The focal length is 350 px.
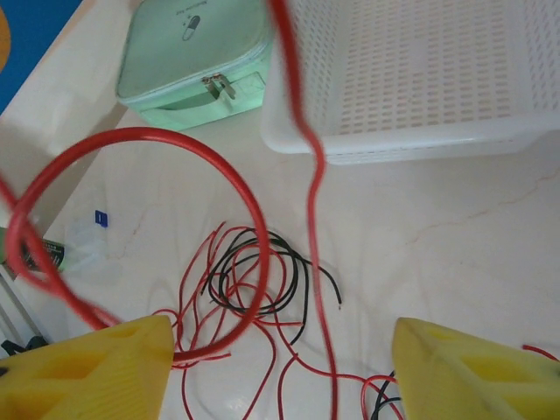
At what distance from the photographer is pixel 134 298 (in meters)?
0.46

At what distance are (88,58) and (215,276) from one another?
19.15 inches

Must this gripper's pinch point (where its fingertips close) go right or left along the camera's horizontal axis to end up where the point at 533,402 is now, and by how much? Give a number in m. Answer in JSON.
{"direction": "right", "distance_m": 0.043}

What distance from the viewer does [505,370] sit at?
0.07 meters

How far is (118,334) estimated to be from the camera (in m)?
0.08

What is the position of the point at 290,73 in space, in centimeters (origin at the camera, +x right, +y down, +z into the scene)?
(1.3, -14.1, 35.3)

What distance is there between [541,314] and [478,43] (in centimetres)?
27.9

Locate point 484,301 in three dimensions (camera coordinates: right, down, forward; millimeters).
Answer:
(174, 77, 288)

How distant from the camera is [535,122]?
0.22m

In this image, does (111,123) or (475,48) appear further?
(111,123)

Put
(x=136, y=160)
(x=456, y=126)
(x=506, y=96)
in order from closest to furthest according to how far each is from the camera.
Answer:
(x=456, y=126), (x=506, y=96), (x=136, y=160)

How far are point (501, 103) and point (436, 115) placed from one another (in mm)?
59

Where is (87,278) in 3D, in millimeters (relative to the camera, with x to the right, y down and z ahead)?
(-285, 102, 508)

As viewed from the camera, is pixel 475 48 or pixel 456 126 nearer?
pixel 456 126

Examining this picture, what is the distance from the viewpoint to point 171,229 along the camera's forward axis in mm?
470

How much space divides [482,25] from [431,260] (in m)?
0.27

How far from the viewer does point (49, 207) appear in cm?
64.5

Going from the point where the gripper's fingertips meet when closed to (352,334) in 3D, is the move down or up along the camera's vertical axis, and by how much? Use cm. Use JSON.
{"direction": "down", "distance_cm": 8.4}

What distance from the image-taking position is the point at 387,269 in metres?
0.33

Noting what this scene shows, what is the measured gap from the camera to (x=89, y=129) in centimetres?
66.1

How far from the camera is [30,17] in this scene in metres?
0.53

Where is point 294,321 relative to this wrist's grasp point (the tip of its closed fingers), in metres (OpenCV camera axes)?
(0.015, 0.080, 0.257)

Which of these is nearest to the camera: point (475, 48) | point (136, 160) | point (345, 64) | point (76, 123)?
point (475, 48)

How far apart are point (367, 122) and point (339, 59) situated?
0.11 metres

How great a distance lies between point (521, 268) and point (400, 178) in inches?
5.24

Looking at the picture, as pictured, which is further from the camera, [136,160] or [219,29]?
[136,160]

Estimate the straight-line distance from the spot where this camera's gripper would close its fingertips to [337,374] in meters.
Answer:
0.26
